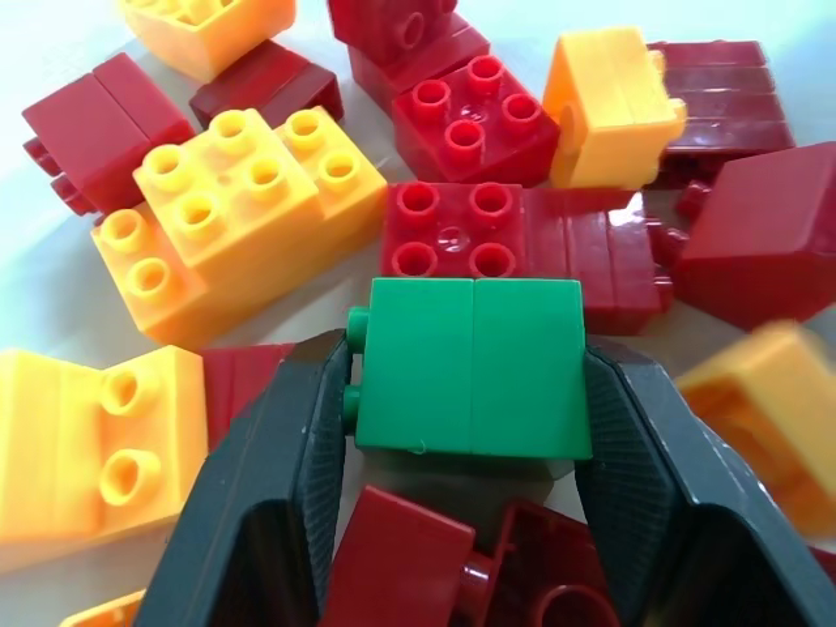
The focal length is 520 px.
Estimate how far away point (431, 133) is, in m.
0.128
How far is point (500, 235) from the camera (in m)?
0.112
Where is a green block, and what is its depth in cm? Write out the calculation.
Location: (465, 363)
Edges: (363, 367), (582, 369)
Size in the image = √((582 - 363)² + (369 - 367)²) = 219 px
Actual size ≈ 3.9 cm
Distance = focal length × actual size / size in the image = 520 × 3.9 / 219 = 9.3 cm
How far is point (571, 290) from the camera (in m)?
0.098
